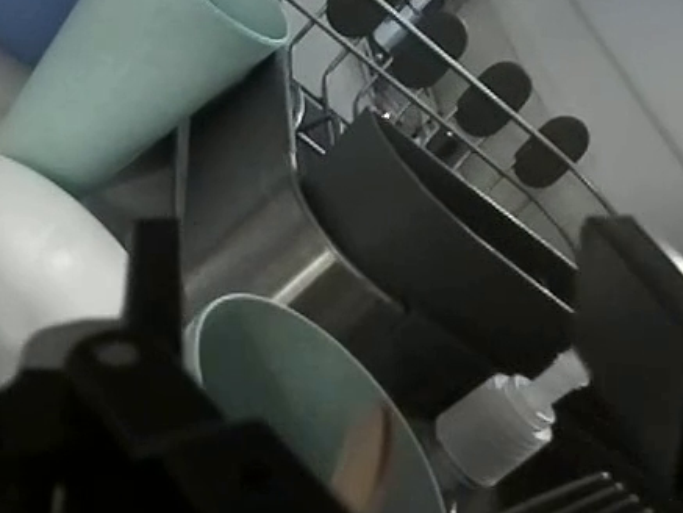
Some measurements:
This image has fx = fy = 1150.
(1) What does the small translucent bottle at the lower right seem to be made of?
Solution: The small bottle seems to be made of plastic.
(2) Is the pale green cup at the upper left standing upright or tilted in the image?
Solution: The pale green cup appears tilted in the image.
(3) Need depth of the point at (57, 132) from the camera. Tell me briefly.
Solution: Roughly 49.9 cm.
(4) what is distance of the tan strip at (363, 462) to the camera
Tell me briefly.
Solution: 32.2 cm or so.
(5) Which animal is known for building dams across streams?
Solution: The beaver
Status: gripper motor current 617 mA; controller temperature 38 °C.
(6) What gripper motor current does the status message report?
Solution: 617 mA
(7) Identify the one closer to the camera: the point at (227, 510) or the point at (630, 58). Tell me briefly.
Solution: the point at (227, 510)
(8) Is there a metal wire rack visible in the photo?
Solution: Yes, a metal wire rack is visible near the top of the photo.
